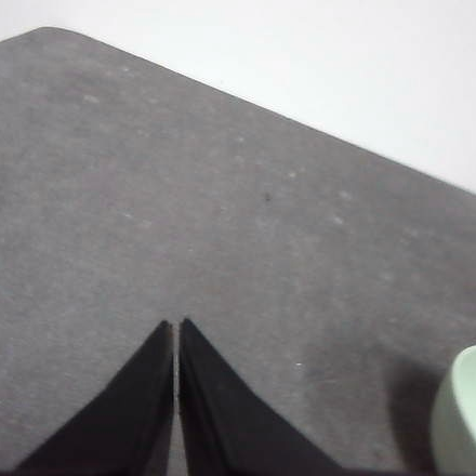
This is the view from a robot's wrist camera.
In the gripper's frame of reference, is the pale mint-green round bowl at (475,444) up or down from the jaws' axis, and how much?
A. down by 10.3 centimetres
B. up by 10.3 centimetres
A
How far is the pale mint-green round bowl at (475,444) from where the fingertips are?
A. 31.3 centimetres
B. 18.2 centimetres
B
